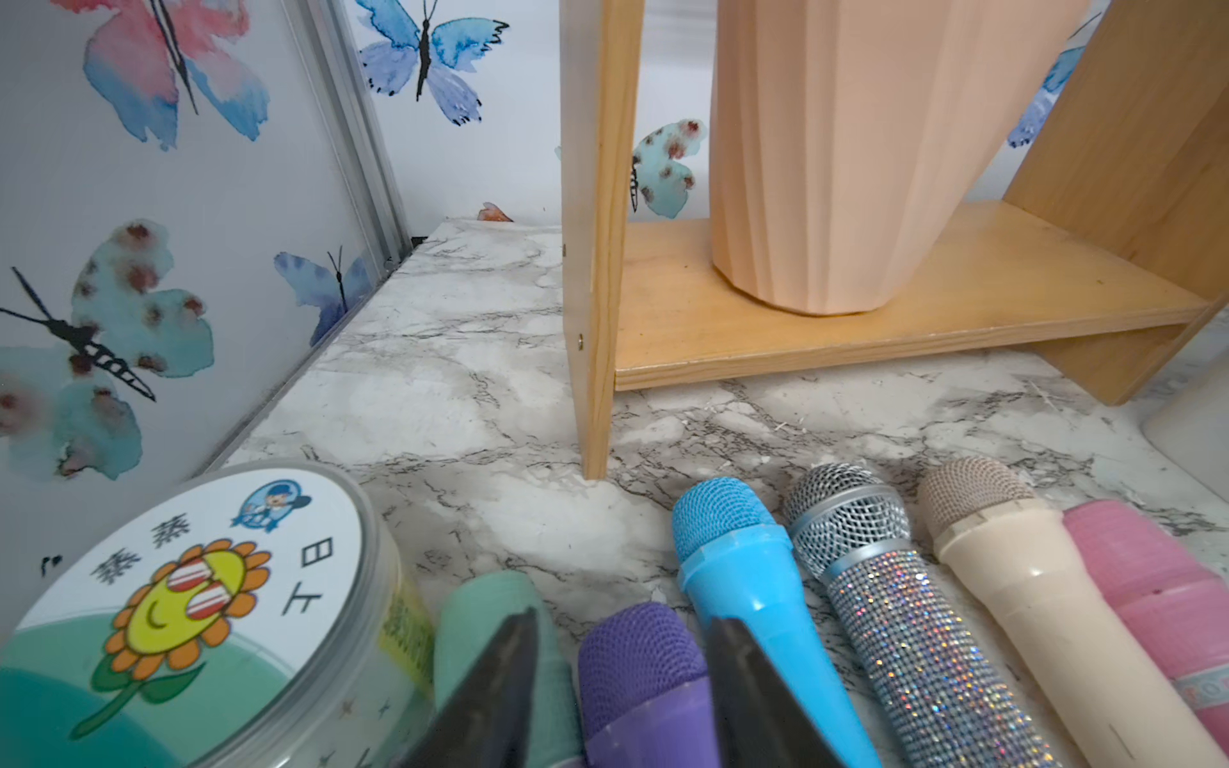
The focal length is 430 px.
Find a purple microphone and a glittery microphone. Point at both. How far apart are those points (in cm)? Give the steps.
Purple microphone: pixel (646, 697), depth ≈ 13.1 cm
Glittery microphone: pixel (957, 718), depth ≈ 14.0 cm
Difference across the image ≈ 10.3 cm
Depth difference = 14.0 − 13.1 = 0.9 cm
Total distance = √(difference across the image² + depth difference²) = √(10.3² + 0.9²) = 10.3 cm
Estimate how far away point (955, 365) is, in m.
0.320
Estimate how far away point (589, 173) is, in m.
0.147
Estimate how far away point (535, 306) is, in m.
0.364
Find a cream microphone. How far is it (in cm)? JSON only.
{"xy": [1009, 550], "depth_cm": 17.5}
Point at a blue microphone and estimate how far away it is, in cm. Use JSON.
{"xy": [740, 580], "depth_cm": 16.4}
